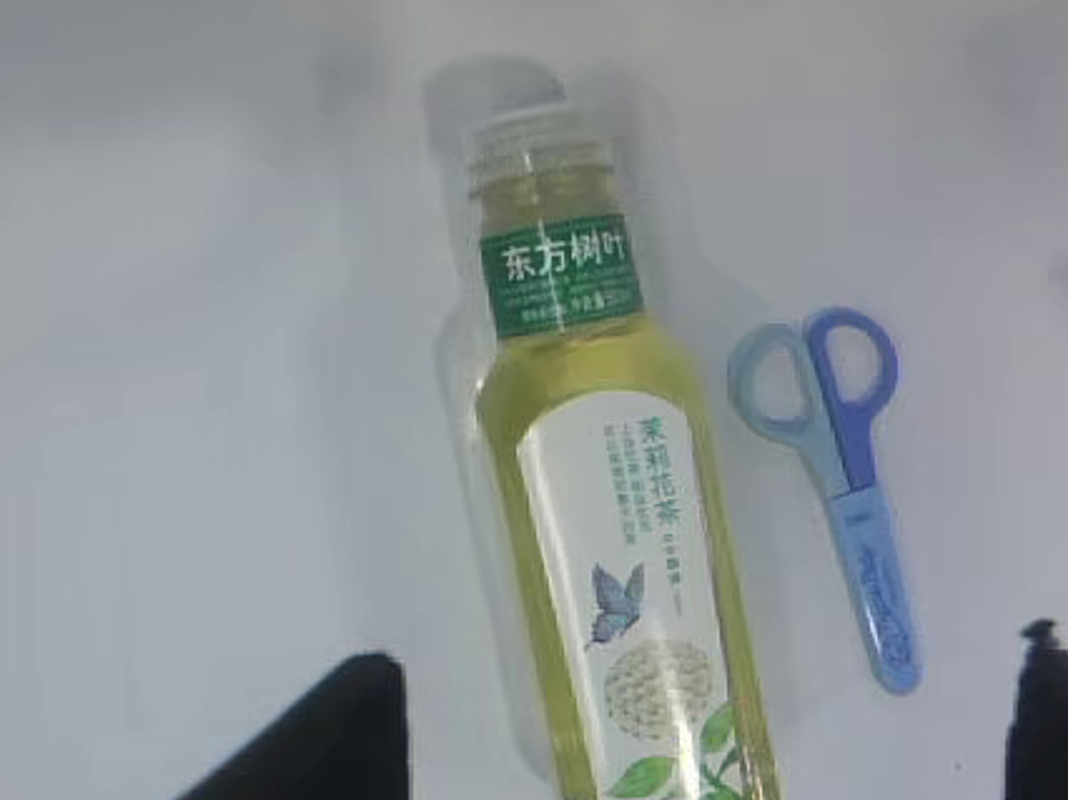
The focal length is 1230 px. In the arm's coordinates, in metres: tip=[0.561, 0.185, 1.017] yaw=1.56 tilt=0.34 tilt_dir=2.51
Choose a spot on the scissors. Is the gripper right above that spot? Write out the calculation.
Scissors: pixel (828, 432)
Spot straight below the gripper: (545, 471)
Gap right in the image ≈ 0.092 m
Gap up in the image ≈ 0.004 m
Image right, in the arm's axes = (cos(yaw), sin(yaw)) = (cos(1.56), sin(1.56)) = (0.011, 1.000)
Image up, in the arm's axes = (-sin(yaw), cos(yaw)) = (-1.000, 0.011)
Move = gap right × image right + gap up × image up = 0.092 × (0.011, 1.000) + 0.004 × (-1.000, 0.011) = (-0.003, 0.092) m
New position = tip + move = (0.561, 0.185) + (-0.003, 0.092) = (0.558, 0.277) m
Length of the move = √((-0.003)² + 0.092²) = 0.092 m
Lined up (within 0.02 m)? 0.092 ≥ 0.02, so no
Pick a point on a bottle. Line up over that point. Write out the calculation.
Bottle: pixel (590, 405)
Spot straight below the gripper: (545, 471)
Gap right in the image ≈ 0.011 m
Gap up in the image ≈ 0.017 m
Image right, in the arm's axes = (cos(yaw), sin(yaw)) = (cos(1.56), sin(1.56)) = (0.011, 1.000)
Image up, in the arm's axes = (-sin(yaw), cos(yaw)) = (-1.000, 0.011)
Move = gap right × image right + gap up × image up = 0.011 × (0.011, 1.000) + 0.017 × (-1.000, 0.011) = (-0.017, 0.011) m
New position = tip + move = (0.561, 0.185) + (-0.017, 0.011) = (0.544, 0.196) m
Length of the move = √((-0.017)² + 0.011²) = 0.02025 m
Lined up before the move (within 0.02 m)? 0.02025 ≥ 0.02, so no
